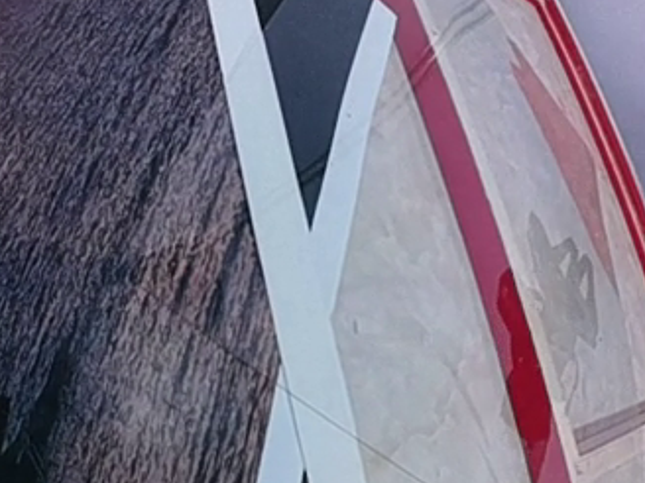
**Find the distance between pixel [413, 203] and the camera.**
About 31.6cm

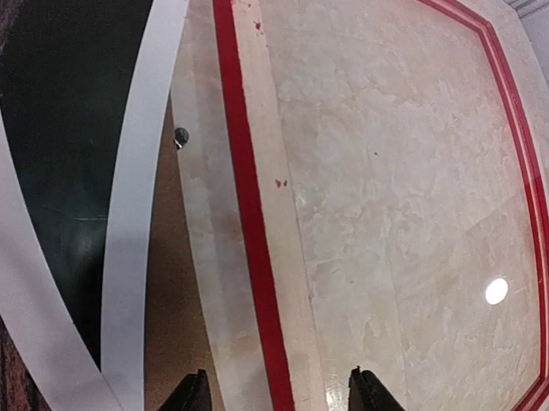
**Find the distance between pixel [93, 7] and the camera.**
About 12.8cm

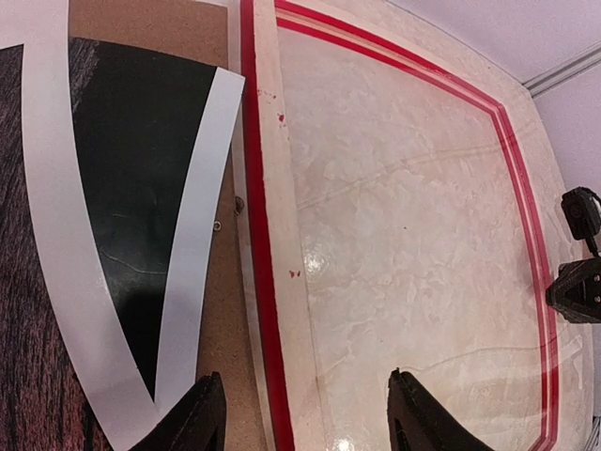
**Find the distance between pixel [446, 169] and the camera.**
About 25.2cm

